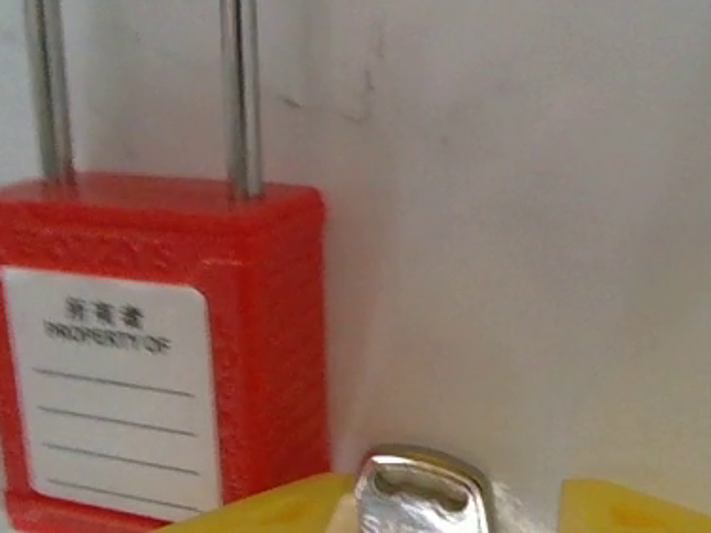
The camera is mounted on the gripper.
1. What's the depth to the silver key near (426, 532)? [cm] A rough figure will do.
around 11 centimeters
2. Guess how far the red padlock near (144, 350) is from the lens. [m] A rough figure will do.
around 0.09 meters
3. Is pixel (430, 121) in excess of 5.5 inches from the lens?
nope
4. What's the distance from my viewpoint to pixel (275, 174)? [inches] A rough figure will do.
around 4 inches
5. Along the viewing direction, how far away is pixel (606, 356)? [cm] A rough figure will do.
around 9 centimeters
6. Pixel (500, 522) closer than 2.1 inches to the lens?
nope
